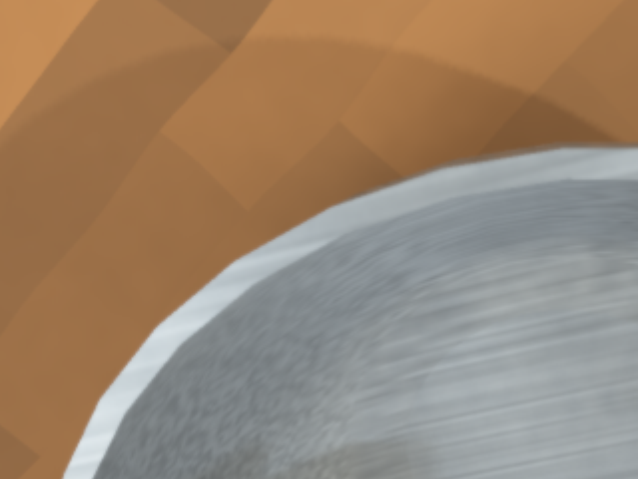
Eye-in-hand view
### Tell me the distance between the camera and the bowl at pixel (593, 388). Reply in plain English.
It's 5.4 inches away.

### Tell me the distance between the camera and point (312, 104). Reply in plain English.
It's 5.2 inches away.

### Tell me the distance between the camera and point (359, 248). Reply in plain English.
It's 4.4 inches away.

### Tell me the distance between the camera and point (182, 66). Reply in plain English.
It's 5.2 inches away.

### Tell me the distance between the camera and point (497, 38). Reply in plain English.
It's 4.8 inches away.

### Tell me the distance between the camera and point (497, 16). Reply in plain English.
It's 4.8 inches away.

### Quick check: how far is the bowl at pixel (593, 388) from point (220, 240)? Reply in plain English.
Roughly 2.6 inches.

